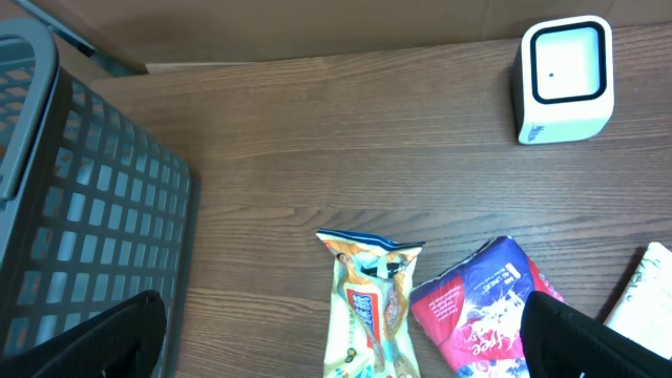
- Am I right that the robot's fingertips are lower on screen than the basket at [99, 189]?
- Yes.
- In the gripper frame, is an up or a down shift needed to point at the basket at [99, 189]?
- Go down.
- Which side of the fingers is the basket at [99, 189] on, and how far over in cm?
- I'd say 24.0 centimeters left.
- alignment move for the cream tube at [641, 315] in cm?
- Slide 29.8 centimeters right and 18.4 centimeters down.
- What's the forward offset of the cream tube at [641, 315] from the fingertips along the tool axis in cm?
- It's 17.3 centimeters.
